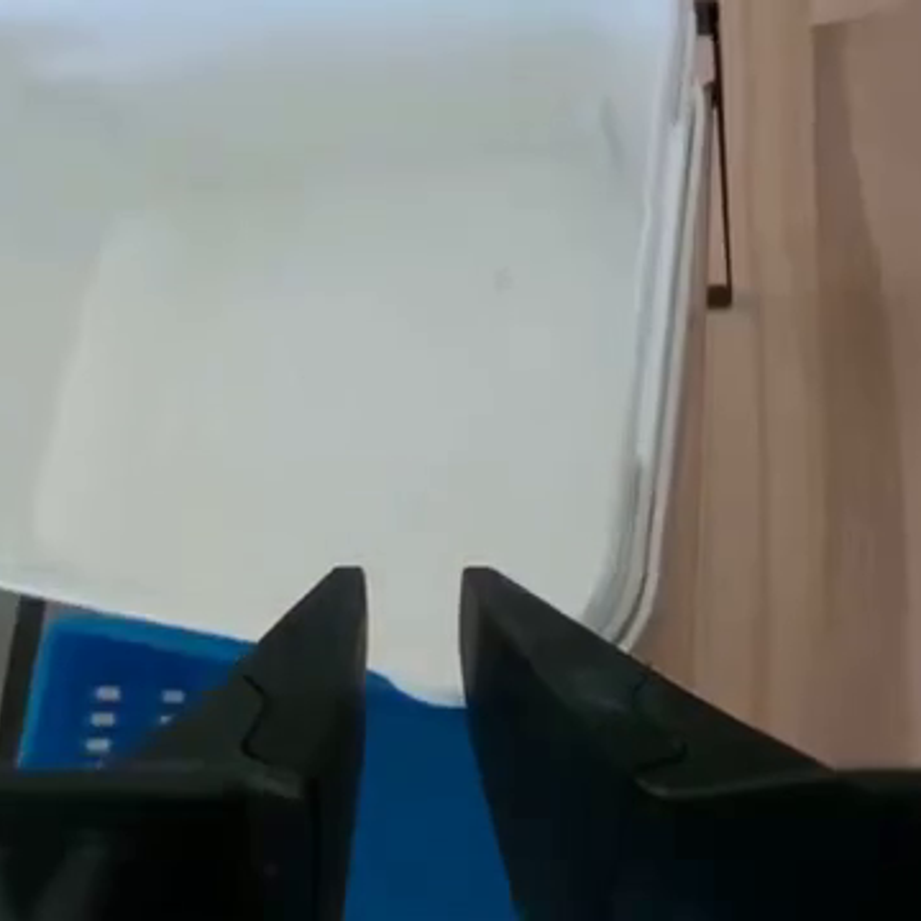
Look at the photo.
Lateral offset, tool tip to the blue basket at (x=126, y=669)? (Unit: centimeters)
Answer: 6.8 centimeters to the left
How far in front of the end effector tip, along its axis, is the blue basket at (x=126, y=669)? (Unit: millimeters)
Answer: 84 millimeters
